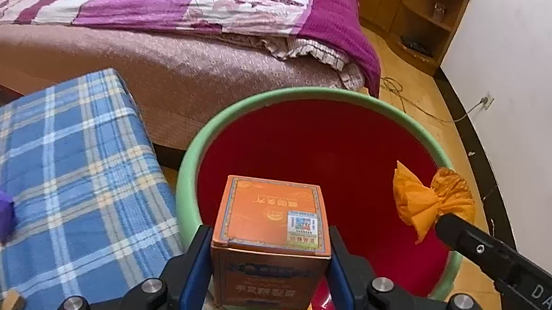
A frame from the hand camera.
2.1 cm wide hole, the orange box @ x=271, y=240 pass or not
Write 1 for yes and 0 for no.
0
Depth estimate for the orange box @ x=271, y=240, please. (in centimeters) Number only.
9.9
